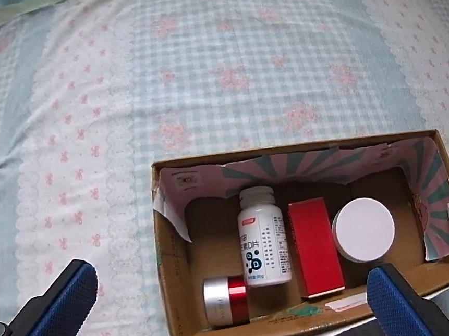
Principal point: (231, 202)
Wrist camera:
> In the camera's frame, with x right, y down, z forward, what is the (x, y, z) position of the white-lidded jar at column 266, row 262 in inches?
(1.3, 3.5, 12.2)
